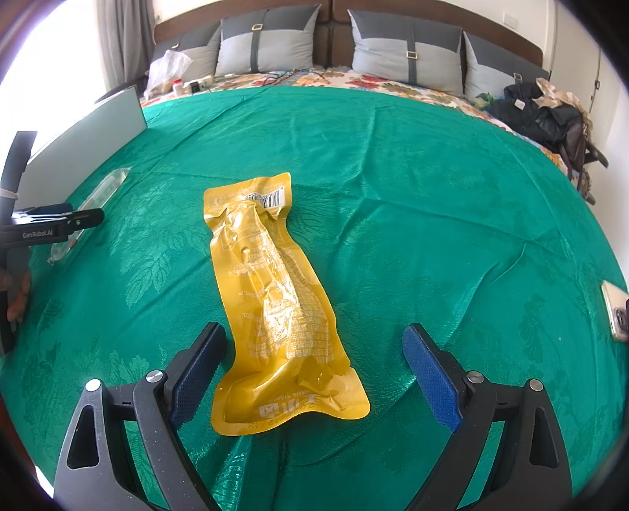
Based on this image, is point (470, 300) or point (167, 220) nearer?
point (470, 300)

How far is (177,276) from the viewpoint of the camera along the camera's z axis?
139 mm

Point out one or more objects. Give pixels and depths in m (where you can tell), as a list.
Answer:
- plastic bag (167, 70)
- phone (615, 313)
- clear pack (92, 204)
- yellow snack pouch (274, 302): 0.107 m

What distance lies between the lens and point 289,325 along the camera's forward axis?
0.318 ft

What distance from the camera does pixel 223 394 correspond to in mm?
91

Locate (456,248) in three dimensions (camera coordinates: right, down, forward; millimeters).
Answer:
(102, -9, 149)

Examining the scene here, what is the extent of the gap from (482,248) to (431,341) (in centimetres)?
10.5

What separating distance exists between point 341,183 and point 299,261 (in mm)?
98

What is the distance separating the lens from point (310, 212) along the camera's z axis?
0.563ft

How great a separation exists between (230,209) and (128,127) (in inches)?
15.29

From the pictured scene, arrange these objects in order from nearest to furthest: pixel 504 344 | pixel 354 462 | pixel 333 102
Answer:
pixel 354 462 → pixel 504 344 → pixel 333 102

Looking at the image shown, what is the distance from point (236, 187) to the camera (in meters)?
0.166

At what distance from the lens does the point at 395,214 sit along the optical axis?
0.555 feet

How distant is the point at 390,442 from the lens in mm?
83

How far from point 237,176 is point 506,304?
23.7 centimetres

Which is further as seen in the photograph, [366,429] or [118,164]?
[118,164]

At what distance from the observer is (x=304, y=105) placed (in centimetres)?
33.0

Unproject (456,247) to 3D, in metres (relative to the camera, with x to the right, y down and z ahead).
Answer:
(0.102, -0.009, 0.150)
